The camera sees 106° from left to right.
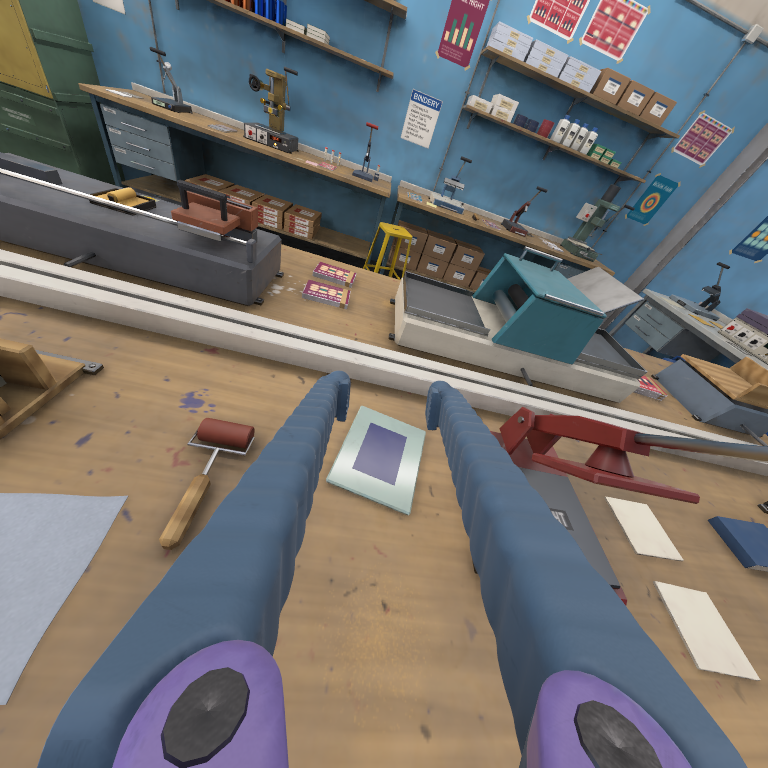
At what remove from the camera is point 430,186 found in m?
3.203

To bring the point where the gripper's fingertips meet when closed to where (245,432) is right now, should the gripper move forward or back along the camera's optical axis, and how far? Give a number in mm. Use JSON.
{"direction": "forward", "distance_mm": 183}

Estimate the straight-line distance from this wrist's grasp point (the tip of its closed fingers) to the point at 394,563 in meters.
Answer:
0.298

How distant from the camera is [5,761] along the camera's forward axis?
246mm

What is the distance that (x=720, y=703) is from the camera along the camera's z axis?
43.2cm

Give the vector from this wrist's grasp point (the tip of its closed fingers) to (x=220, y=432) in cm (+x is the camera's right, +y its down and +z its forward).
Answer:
(-27.8, 6.5, 17.3)

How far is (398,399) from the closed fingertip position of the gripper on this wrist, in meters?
0.407

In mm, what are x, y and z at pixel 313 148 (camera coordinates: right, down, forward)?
(-736, -2457, 2968)

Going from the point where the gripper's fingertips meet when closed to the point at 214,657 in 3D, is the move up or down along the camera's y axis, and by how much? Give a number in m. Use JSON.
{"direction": "down", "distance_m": 0.024}

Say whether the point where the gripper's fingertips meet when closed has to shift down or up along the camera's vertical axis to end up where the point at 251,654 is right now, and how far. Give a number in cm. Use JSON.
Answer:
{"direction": "down", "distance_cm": 2.5}

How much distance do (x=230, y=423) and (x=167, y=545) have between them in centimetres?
18.9

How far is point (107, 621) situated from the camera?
0.318 meters

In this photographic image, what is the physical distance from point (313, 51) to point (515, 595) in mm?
3982

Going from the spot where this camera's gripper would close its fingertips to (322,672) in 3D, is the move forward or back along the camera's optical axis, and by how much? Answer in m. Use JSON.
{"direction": "forward", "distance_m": 0.034}

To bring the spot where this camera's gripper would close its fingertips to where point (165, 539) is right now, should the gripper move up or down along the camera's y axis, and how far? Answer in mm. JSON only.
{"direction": "down", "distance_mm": 182}

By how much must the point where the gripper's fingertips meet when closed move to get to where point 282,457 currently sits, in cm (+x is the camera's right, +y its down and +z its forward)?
(-4.6, 1.4, -18.7)

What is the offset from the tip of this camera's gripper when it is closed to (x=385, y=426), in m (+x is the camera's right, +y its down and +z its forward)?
(-0.001, 0.077, 0.318)

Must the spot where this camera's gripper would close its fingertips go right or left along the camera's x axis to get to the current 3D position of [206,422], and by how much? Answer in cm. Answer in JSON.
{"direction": "left", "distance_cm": 30.3}

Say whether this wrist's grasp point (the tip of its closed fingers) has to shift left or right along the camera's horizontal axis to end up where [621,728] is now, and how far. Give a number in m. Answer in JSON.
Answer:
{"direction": "right", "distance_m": 0.027}
